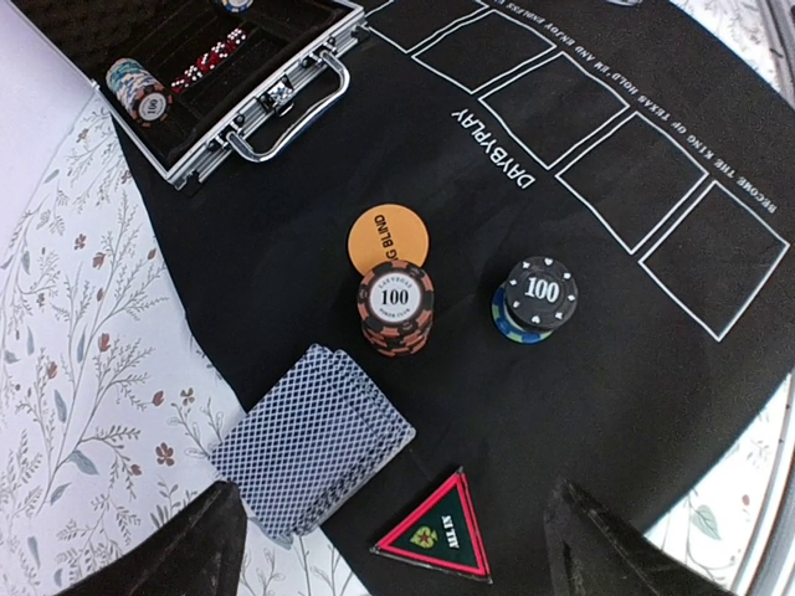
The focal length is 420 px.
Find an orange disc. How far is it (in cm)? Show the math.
Position in the image: (388, 232)
Edges: (348, 243), (427, 231)
Apparent size = sqrt((427 - 348)^2 + (243 - 231)^2) = 80 px
Real size: about 4.8 cm
Depth = focal length * real size / apparent size = 420 * 4.8 / 80 = 25.2 cm
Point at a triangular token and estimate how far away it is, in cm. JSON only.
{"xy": [440, 539], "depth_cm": 20.3}
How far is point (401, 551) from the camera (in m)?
0.204
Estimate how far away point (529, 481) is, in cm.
20.6
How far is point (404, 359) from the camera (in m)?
0.237
